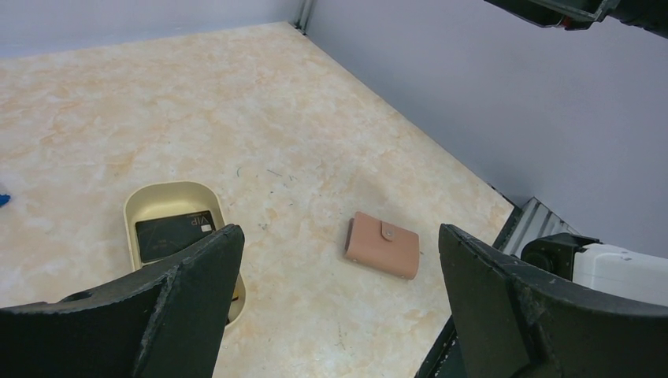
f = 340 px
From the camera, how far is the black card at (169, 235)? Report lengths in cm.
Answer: 40.1 centimeters
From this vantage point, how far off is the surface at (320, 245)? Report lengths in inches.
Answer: 18.8 inches
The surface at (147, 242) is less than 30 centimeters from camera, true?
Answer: nope
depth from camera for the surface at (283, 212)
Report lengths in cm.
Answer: 49.0 centimeters
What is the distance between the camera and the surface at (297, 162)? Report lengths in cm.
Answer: 56.1 centimeters
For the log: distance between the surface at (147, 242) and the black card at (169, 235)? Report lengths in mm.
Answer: 25 millimeters
